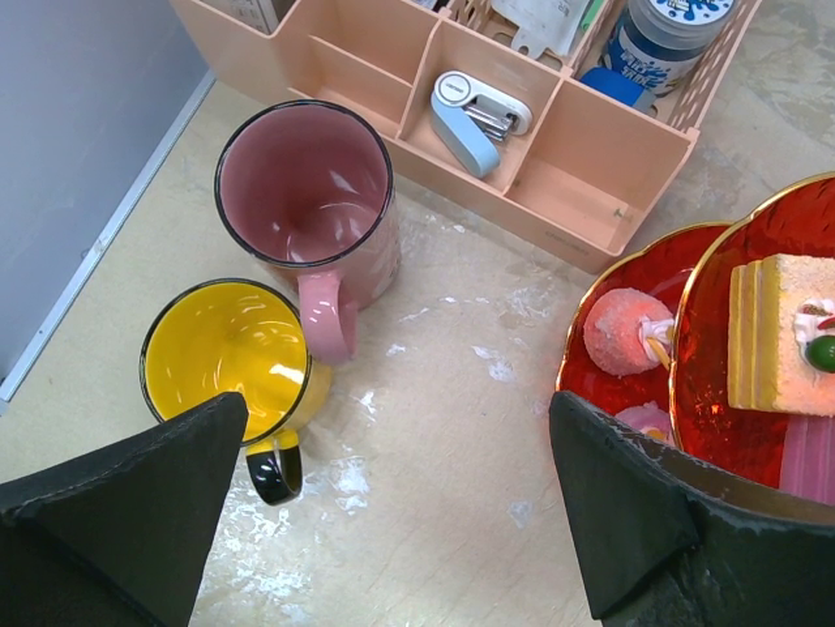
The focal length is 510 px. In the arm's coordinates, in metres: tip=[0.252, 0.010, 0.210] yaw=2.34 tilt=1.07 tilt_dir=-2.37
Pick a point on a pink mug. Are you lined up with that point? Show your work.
Pink mug: at (303, 176)
Spot straight below the gripper: (406, 423)
Offset right in the picture ≈ -0.062 m
Offset up in the picture ≈ 0.143 m
Picture right, in the arm's axes = (cos(yaw), sin(yaw)) = (cos(2.34), sin(2.34)) = (-0.696, 0.718)
Picture up, in the arm's axes = (-sin(yaw), cos(yaw)) = (-0.718, -0.696)
Move = offset right × picture right + offset up × picture up = -0.062 × (-0.696, 0.718) + 0.143 × (-0.718, -0.696) = (-0.060, -0.144) m
New position = tip + move = (0.252, 0.010) + (-0.060, -0.144) = (0.192, -0.134) m
Distance to move = √((-0.060)² + (-0.144)²) = 0.156 m
Lined up (within 0.02 m)? 0.156 ≥ 0.02, so no
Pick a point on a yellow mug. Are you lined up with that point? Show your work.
Yellow mug: at (227, 336)
Spot straight below the gripper: (406, 423)
Offset right in the picture ≈ -0.115 m
Offset up in the picture ≈ 0.054 m
Picture right, in the arm's axes = (cos(yaw), sin(yaw)) = (cos(2.34), sin(2.34)) = (-0.696, 0.718)
Picture up, in the arm's axes = (-sin(yaw), cos(yaw)) = (-0.718, -0.696)
Move = offset right × picture right + offset up × picture up = -0.115 × (-0.696, 0.718) + 0.054 × (-0.718, -0.696) = (0.041, -0.120) m
New position = tip + move = (0.252, 0.010) + (0.041, -0.120) = (0.293, -0.110) m
Distance to move = √(0.041² + (-0.120)²) = 0.127 m
Lined up (within 0.02 m)? 0.127 ≥ 0.02, so no
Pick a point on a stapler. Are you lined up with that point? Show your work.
Stapler: at (474, 114)
Spot straight below the gripper: (406, 423)
Offset right in the picture ≈ 0.043 m
Offset up in the picture ≈ 0.195 m
Picture right, in the arm's axes = (cos(yaw), sin(yaw)) = (cos(2.34), sin(2.34)) = (-0.696, 0.718)
Picture up, in the arm's axes = (-sin(yaw), cos(yaw)) = (-0.718, -0.696)
Move = offset right × picture right + offset up × picture up = 0.043 × (-0.696, 0.718) + 0.195 × (-0.718, -0.696) = (-0.170, -0.105) m
New position = tip + move = (0.252, 0.010) + (-0.170, -0.105) = (0.082, -0.095) m
Distance to move = √((-0.170)² + (-0.105)²) = 0.200 m
Lined up (within 0.02 m)? 0.200 ≥ 0.02, so no
